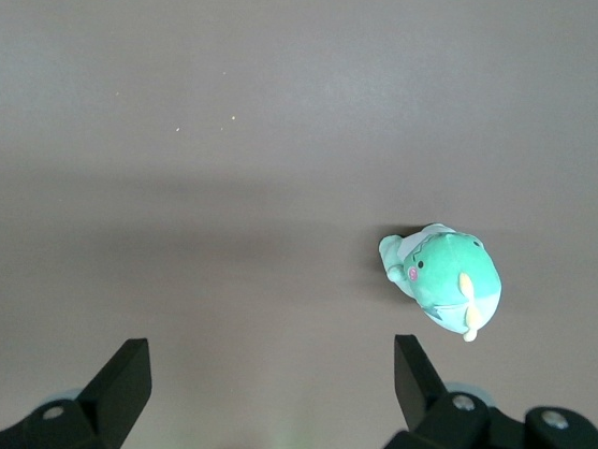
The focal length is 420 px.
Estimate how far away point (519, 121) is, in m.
0.590
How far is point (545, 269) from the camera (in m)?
0.625
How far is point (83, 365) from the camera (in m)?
0.650
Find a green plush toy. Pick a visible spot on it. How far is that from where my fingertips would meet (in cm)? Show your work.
Where the fingertips would meet: at (272, 344), depth ≈ 16.4 cm
Green plush toy: at (439, 265), depth ≈ 45.0 cm
Ahead = object depth - fingertip depth = 45.0 - 16.4 = 28.6 cm
Right of the fingertips ≈ 16.2 cm
Down from the fingertips ≈ 1.9 cm
Total distance = √(ahead² + right² + down²) = √(28.6² + 16.2² + 1.9²) = 32.9 cm
